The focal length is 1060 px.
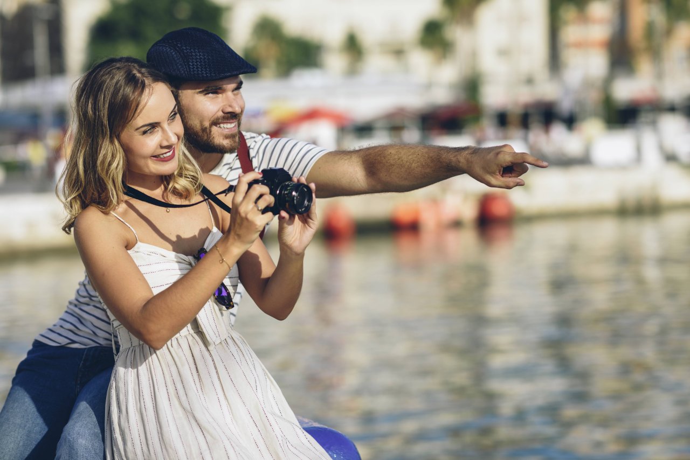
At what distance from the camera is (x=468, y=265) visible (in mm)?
22438

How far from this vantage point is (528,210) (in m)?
31.4

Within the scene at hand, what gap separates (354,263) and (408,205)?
6.27m

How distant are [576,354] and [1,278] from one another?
13883 millimetres

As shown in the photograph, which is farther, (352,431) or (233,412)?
(352,431)

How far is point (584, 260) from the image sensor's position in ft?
74.6

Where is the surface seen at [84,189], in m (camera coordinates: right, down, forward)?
(-0.82, -0.13, 3.34)

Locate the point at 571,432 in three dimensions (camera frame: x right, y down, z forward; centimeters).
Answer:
(208, 186, 970)

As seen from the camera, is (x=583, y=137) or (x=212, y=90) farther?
(x=583, y=137)

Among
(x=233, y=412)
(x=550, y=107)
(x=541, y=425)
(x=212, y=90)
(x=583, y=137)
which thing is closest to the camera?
(x=233, y=412)

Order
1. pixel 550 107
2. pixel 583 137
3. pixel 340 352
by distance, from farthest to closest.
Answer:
1. pixel 550 107
2. pixel 583 137
3. pixel 340 352

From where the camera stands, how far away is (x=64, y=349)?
3910 millimetres

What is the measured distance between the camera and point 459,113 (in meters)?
49.2

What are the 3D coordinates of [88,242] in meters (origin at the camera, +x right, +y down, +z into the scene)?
(-0.78, 0.04, 3.23)

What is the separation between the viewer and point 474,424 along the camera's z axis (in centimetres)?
1009

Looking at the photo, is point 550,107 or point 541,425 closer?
point 541,425

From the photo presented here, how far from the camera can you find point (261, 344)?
1444 cm

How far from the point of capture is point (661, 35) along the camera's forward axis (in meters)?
76.9

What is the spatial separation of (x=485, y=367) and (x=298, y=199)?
9734mm

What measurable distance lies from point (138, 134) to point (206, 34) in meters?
0.81

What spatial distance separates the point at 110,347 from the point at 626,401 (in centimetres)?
791

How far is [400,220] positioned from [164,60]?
1013 inches

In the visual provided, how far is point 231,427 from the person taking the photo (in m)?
3.19
